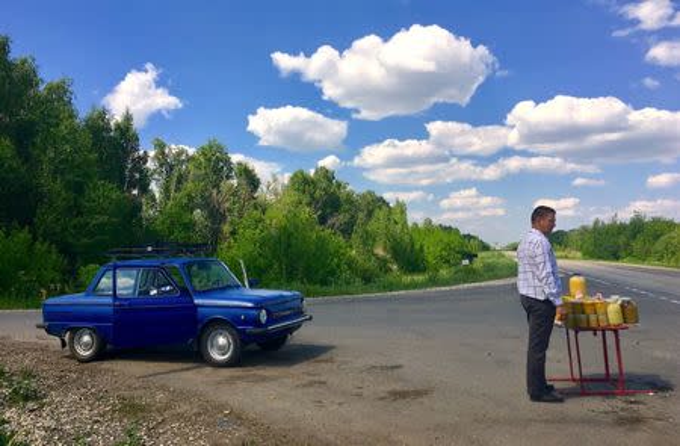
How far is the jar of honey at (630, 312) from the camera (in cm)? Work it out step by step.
Edges: (628, 298), (632, 324)
Real size ≈ 30.4 cm
Apparent size = √((632 - 628)² + (324 - 298)²) = 26 px
Focal length ≈ 660 px
Depth = focal length · real size / apparent size = 660 · 30.4 / 26 = 771.7 cm
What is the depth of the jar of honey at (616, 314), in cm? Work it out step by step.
Edges: (613, 301), (617, 325)
Real size ≈ 28.9 cm
Apparent size = √((617 - 613)² + (325 - 301)²) = 24 px
Depth = focal length · real size / apparent size = 660 · 28.9 / 24 = 794.8 cm
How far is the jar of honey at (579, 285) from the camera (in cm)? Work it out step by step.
Edges: (577, 274), (577, 298)
Real size ≈ 29.8 cm
Apparent size = 298 - 274 = 24 px
Depth = focal length · real size / apparent size = 660 · 29.8 / 24 = 819.5 cm
